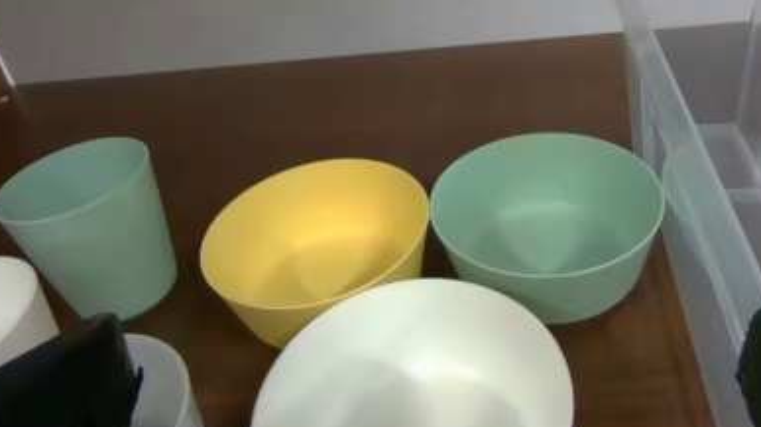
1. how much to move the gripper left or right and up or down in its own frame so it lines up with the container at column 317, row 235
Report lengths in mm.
78 to the left; 162 down
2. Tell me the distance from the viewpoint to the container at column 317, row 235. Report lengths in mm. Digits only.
388
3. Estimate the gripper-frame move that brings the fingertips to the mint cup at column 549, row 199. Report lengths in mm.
63 to the right; 142 down; 256 forward
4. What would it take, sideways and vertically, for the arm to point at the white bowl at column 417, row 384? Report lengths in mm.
12 to the left; 159 down
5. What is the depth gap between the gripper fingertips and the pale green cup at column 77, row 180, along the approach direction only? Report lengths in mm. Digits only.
235
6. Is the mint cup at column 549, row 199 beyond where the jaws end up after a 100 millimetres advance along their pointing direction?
Yes
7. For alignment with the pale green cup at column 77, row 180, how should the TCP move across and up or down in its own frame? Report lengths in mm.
207 to the left; 116 down
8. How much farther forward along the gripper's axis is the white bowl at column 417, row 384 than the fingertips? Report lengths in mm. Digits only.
132
